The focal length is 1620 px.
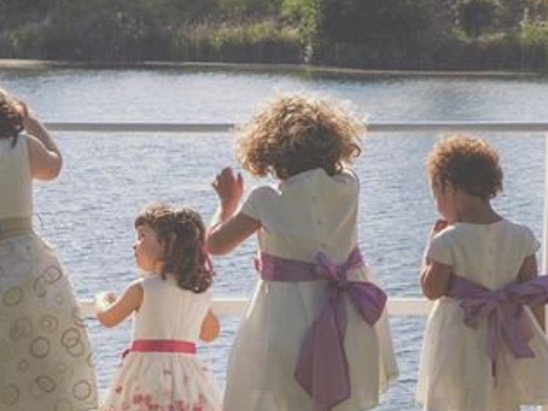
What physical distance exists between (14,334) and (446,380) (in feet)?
3.52

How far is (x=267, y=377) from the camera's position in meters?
3.75

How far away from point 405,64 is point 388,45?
3.79 ft

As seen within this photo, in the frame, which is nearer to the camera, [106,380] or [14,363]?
[14,363]

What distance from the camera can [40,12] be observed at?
55.7 meters

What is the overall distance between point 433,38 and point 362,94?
37.5 feet

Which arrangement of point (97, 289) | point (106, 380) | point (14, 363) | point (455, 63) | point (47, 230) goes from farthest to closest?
point (455, 63), point (47, 230), point (97, 289), point (106, 380), point (14, 363)

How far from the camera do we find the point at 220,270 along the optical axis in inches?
532

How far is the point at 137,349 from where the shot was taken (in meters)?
3.95

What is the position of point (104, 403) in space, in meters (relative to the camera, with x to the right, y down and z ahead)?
(-0.41, 0.48, 3.93)

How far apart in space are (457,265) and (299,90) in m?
0.57

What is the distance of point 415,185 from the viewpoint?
71.5 feet

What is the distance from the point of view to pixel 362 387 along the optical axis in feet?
12.4

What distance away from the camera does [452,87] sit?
139ft

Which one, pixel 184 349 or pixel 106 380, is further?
pixel 106 380

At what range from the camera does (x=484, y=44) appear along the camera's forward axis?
48.8 m

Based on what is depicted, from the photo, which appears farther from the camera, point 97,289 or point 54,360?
point 97,289

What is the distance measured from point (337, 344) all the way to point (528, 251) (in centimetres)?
58

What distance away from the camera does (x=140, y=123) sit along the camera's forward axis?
13.6 feet

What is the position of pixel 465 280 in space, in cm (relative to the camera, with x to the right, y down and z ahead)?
(46, 18, 396)

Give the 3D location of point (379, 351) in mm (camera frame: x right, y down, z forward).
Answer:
(249, 345, 3849)

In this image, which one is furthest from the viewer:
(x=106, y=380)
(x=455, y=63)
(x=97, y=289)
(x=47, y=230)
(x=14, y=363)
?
(x=455, y=63)

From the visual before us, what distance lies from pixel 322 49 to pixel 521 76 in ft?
24.4
